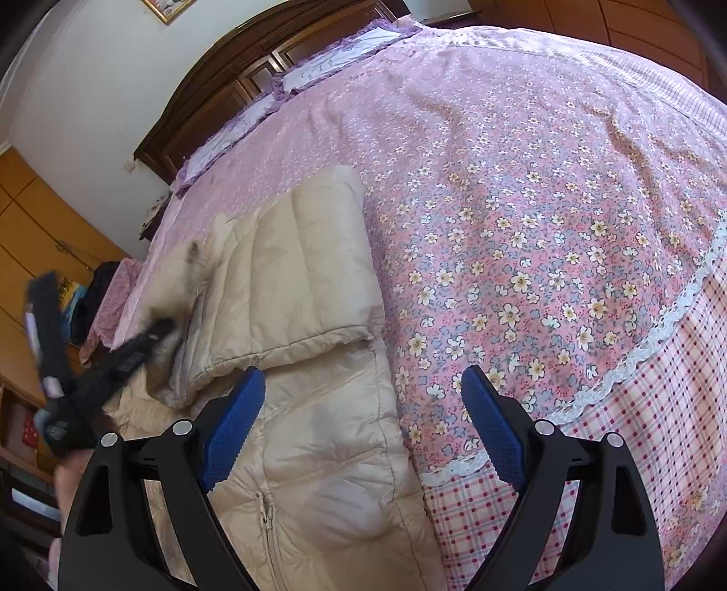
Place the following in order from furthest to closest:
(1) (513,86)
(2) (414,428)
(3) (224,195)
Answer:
(3) (224,195), (1) (513,86), (2) (414,428)

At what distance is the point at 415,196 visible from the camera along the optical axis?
0.735 ft

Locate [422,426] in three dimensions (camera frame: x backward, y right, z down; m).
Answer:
(-0.131, 0.030, 0.065)

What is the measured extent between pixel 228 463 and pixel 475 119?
0.35 meters

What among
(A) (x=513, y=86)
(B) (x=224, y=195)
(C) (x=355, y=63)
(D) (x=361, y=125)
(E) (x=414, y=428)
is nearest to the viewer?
(E) (x=414, y=428)

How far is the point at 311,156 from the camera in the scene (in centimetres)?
42.1

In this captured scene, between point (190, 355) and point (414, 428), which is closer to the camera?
point (414, 428)

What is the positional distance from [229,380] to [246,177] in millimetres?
541

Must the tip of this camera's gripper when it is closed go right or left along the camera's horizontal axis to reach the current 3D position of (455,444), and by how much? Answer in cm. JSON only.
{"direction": "right", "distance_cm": 4.4}

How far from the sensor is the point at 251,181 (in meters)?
0.53

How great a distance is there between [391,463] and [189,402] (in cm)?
19.6

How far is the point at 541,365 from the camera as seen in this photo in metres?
0.12

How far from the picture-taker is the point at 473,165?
8.23 inches

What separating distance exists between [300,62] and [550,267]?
1790mm

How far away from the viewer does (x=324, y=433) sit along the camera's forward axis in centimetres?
13.9

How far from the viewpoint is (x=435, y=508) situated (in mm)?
104

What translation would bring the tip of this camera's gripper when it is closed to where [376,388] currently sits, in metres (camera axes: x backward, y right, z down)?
(-0.016, 0.006, 0.011)

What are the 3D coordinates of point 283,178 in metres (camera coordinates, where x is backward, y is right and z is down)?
(-0.427, -0.134, -0.201)

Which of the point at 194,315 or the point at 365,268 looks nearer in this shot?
the point at 365,268

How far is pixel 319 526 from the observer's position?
10.9cm

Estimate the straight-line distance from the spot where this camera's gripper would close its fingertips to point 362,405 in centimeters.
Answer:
2.2

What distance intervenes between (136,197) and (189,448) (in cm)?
244.0

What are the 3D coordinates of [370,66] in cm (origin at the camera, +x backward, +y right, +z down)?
(-72.8, 2.4, -80.3)

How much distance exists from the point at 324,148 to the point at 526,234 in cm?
36.8

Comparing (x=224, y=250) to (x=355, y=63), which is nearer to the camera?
(x=224, y=250)

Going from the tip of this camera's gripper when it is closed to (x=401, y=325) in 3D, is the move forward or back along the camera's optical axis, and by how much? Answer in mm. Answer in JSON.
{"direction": "forward", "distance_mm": 39}

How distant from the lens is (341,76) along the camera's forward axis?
835 millimetres
